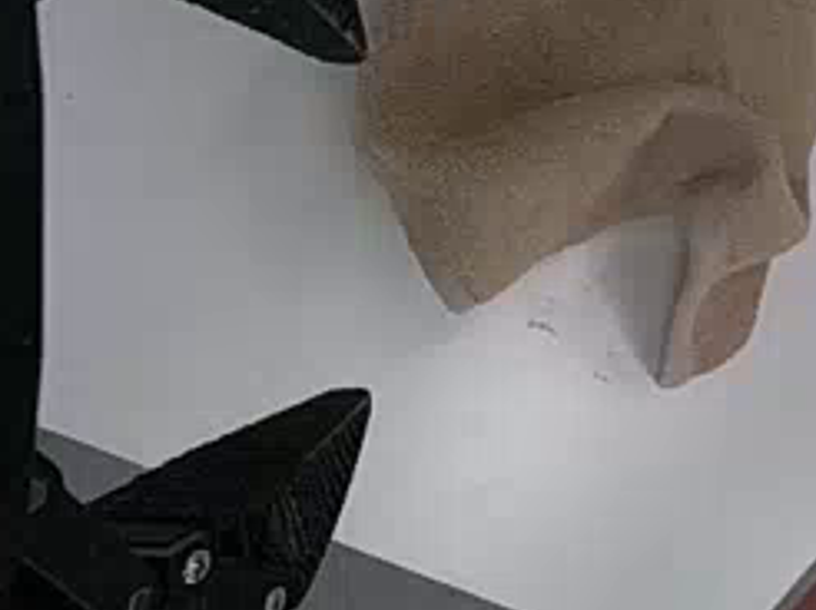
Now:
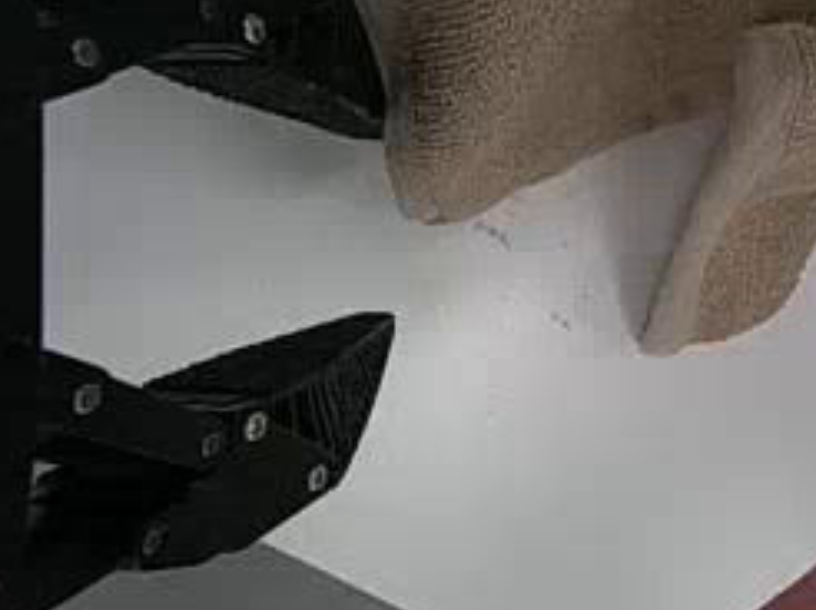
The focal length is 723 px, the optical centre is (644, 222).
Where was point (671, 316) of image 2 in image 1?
[676, 359]
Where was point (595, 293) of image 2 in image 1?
[619, 352]
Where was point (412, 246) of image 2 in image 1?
[492, 347]
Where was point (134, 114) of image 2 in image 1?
[316, 303]
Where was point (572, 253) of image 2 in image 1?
[598, 328]
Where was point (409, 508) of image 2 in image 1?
[517, 532]
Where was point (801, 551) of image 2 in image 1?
out of view
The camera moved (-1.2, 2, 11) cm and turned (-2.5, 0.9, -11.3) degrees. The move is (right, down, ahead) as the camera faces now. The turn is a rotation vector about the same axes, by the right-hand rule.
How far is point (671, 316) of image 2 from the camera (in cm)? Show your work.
Same point in image 1: (676, 359)
Lens distortion: small
With the camera's turn undone = (676, 359) rotated by (2.5, -0.9, 11.3) degrees = (640, 329)
Disparity in x = 640 - 671 = -31 px
Pixels from centre = 640 - 644 = -4 px
Depth = (focal length * move right - pixels from centre * move ahead) / disparity = (723 * (-1.2) - (-4) * 11) / (-31) = (-867.6 - (-44)) / (-31) = -823.6 / (-31) = 26.6 cm
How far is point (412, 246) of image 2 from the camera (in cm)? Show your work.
Same point in image 1: (492, 347)
Lens distortion: small
With the camera's turn undone = (492, 347) rotated by (2.5, -0.9, 11.3) degrees = (463, 282)
Disparity in x = 463 - 412 = 51 px
Pixels from centre = 463 - 644 = -181 px
Depth = (focal length * move right - pixels from centre * move ahead) / disparity = (723 * (-1.2) - (-181) * 11) / 51 = (-867.6 - (-1991)) / 51 = 1123.4 / 51 = 22.0 cm
